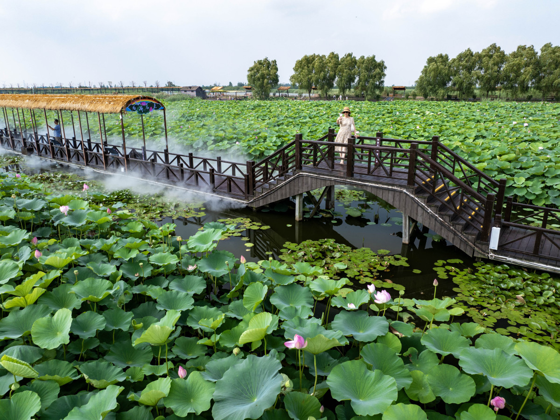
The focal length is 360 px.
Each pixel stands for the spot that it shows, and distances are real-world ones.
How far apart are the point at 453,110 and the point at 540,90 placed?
2268 cm

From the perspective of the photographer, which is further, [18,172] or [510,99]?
[510,99]

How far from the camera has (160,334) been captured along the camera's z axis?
2.26m

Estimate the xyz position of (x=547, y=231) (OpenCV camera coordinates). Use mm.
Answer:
(4100, 329, 5512)

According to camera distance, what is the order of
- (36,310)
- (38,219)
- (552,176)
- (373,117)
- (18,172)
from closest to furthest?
(36,310) → (38,219) → (552,176) → (18,172) → (373,117)

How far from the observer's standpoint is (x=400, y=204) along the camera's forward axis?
6957mm

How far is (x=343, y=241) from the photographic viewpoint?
7.53 metres

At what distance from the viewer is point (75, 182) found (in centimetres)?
1132

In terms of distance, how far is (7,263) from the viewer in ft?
10.2

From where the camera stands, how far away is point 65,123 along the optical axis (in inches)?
965

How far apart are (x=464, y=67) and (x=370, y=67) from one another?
988 cm

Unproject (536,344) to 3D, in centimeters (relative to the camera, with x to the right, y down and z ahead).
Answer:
(148, 77, 208)

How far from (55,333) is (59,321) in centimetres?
8

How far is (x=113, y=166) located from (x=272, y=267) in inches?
405

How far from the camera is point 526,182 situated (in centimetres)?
834

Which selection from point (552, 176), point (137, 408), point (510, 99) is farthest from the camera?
point (510, 99)

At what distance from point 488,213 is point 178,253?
4876mm

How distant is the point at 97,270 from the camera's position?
3.49m

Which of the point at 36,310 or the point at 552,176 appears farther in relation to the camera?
the point at 552,176

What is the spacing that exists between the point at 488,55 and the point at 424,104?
66.1ft

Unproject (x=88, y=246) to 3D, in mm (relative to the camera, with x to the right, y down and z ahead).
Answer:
(-2185, 422, 4113)

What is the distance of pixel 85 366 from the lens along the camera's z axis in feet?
7.17

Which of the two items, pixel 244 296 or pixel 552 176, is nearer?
pixel 244 296
